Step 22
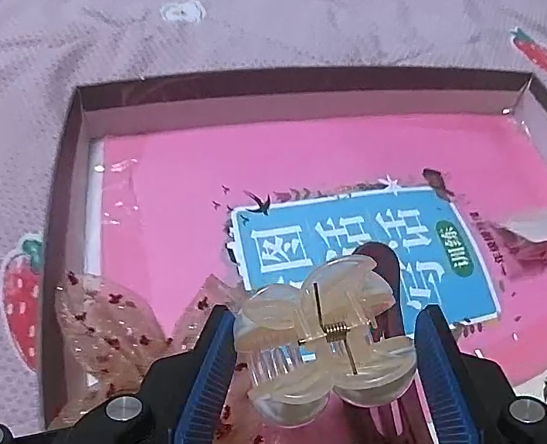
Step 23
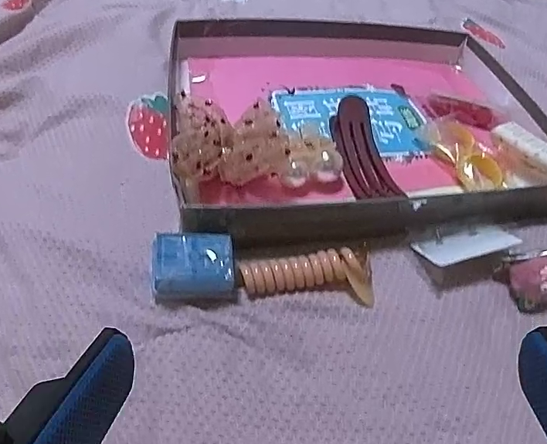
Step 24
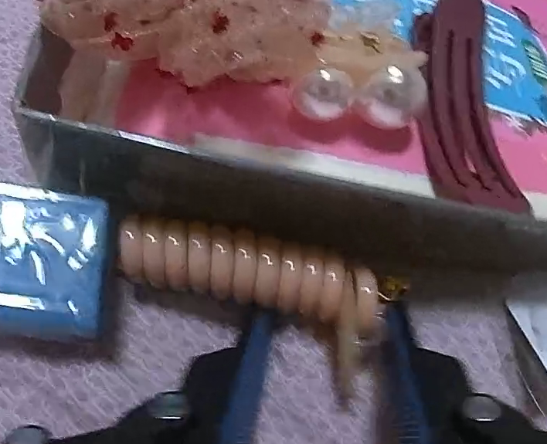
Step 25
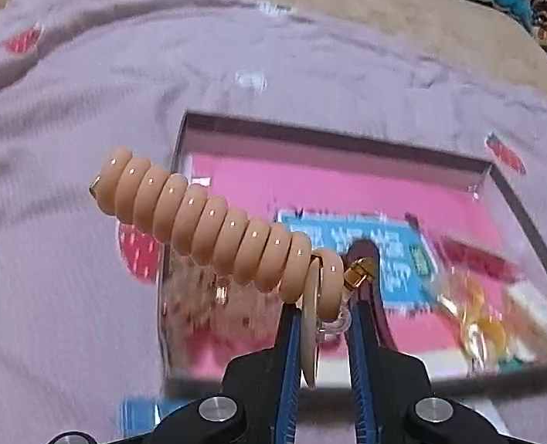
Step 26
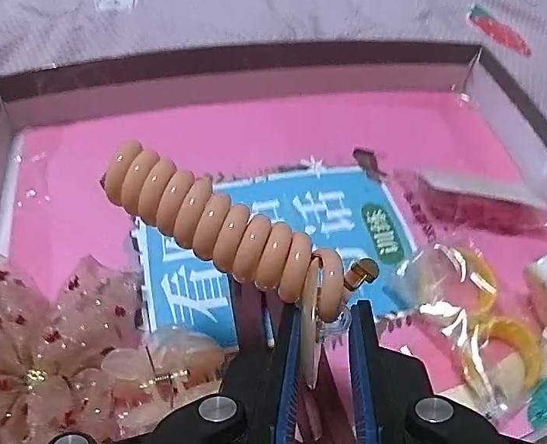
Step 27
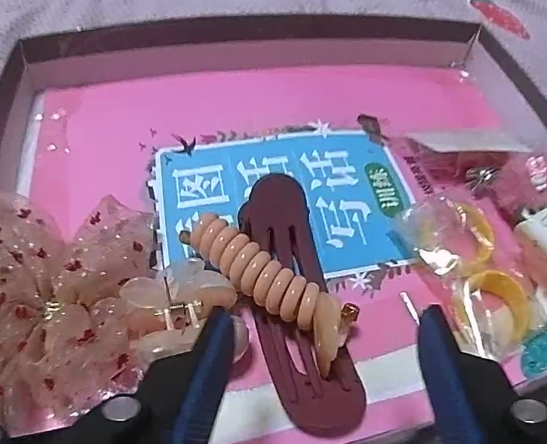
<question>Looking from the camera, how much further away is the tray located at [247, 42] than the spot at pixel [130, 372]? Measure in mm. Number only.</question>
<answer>130</answer>
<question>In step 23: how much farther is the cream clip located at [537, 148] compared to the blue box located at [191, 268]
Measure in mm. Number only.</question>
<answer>73</answer>
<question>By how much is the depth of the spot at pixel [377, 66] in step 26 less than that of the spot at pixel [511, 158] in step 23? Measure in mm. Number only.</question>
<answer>62</answer>
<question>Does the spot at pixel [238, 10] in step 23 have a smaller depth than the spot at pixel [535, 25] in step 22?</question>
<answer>No.</answer>
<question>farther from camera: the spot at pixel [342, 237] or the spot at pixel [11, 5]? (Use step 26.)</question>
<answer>spot at pixel [11, 5]</answer>
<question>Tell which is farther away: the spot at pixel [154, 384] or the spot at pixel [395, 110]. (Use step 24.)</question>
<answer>spot at pixel [395, 110]</answer>
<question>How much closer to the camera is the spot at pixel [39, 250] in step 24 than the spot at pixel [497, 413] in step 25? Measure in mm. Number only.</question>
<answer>182</answer>
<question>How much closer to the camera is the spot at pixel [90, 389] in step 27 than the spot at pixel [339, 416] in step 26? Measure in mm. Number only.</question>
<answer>35</answer>
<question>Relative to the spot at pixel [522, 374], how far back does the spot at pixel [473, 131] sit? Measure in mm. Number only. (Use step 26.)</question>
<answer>98</answer>
